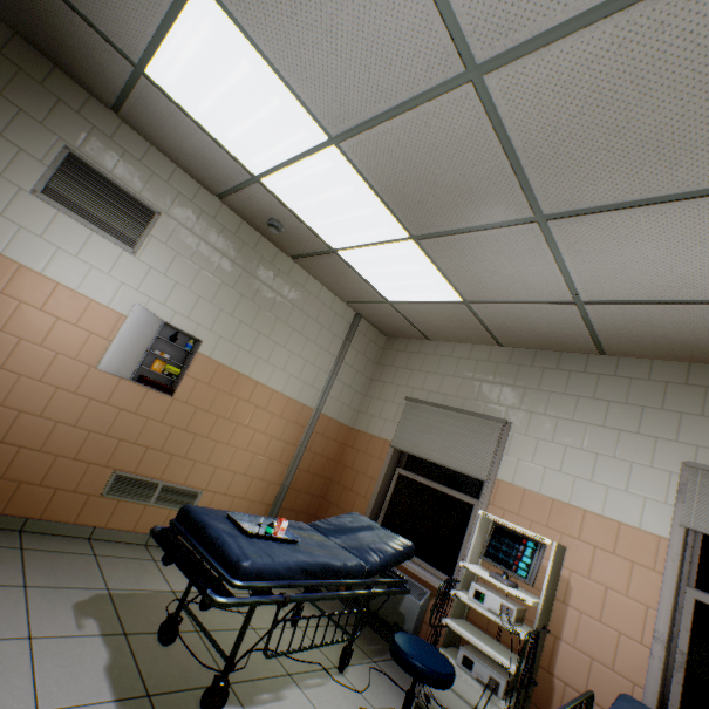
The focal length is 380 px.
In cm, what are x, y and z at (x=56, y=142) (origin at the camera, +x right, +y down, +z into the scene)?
(-229, -164, 283)

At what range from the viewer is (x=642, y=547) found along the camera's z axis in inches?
114

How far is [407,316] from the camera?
15.2 ft

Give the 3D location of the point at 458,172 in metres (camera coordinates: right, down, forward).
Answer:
(0.63, -1.11, 2.27)

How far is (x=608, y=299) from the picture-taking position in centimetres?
283

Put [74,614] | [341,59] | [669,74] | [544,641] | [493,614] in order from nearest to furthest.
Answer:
[669,74], [341,59], [74,614], [493,614], [544,641]

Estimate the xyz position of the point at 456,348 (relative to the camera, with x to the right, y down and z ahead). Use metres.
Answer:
(1.29, -0.08, 4.78)

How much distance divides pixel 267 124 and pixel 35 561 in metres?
3.44

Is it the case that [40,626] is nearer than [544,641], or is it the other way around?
[40,626]

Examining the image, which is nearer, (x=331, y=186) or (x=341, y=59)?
(x=341, y=59)

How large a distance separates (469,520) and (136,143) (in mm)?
4720

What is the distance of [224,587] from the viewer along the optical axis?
1984 millimetres

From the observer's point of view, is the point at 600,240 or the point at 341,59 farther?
the point at 600,240

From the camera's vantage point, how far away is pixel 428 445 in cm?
434

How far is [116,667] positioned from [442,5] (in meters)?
3.59

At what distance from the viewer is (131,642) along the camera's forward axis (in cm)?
228

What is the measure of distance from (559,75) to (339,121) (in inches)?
47.0

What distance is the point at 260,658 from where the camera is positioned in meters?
2.66

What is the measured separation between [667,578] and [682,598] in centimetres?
17

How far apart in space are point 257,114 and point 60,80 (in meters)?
1.72

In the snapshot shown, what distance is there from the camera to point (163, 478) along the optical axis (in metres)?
3.64

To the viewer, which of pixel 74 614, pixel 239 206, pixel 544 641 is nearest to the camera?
pixel 74 614

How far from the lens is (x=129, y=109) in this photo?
2.93 metres
